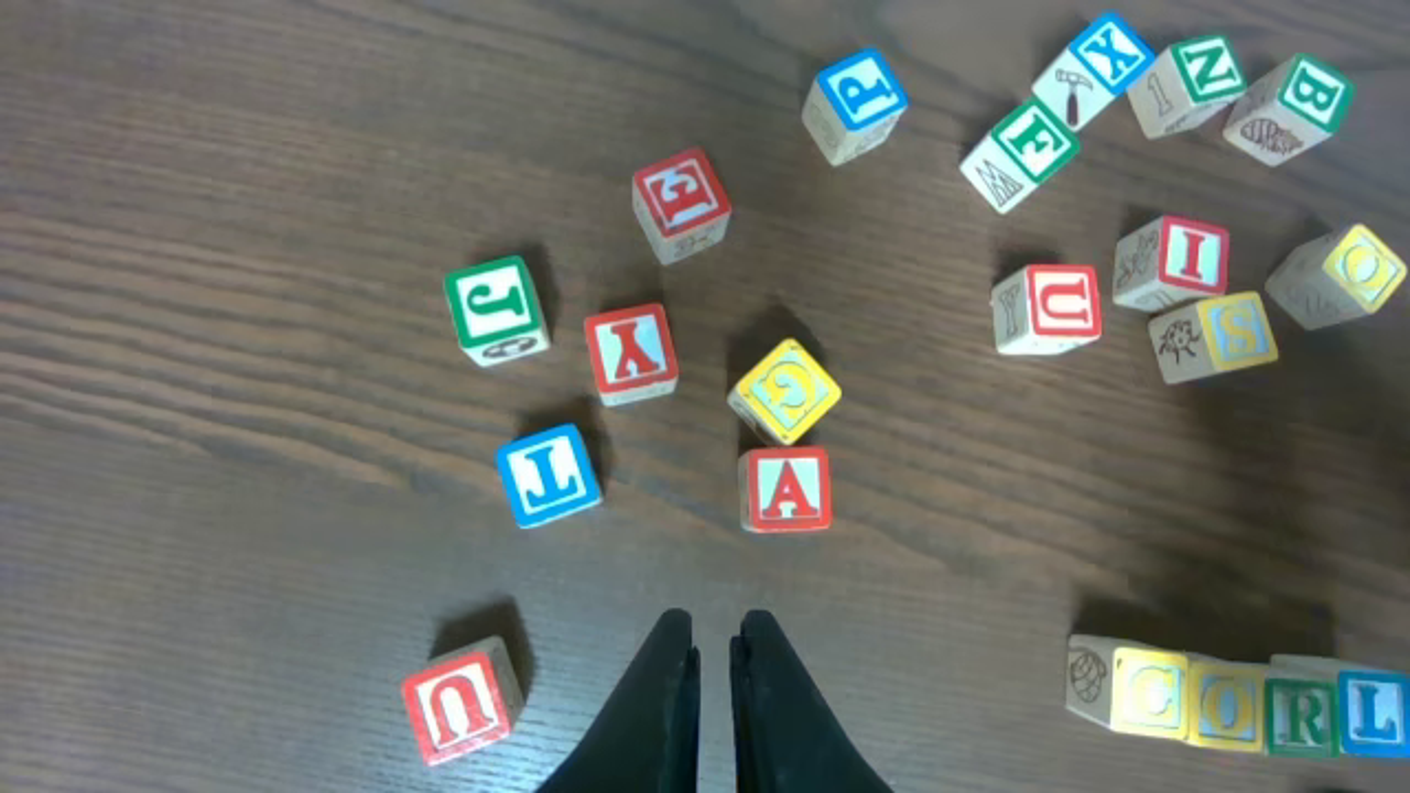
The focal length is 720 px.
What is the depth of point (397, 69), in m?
0.31
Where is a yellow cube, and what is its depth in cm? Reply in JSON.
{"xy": [785, 393], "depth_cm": 26.8}
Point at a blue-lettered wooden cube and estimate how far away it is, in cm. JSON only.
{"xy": [545, 463], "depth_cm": 25.6}
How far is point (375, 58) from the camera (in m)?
0.31
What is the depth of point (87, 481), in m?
0.27
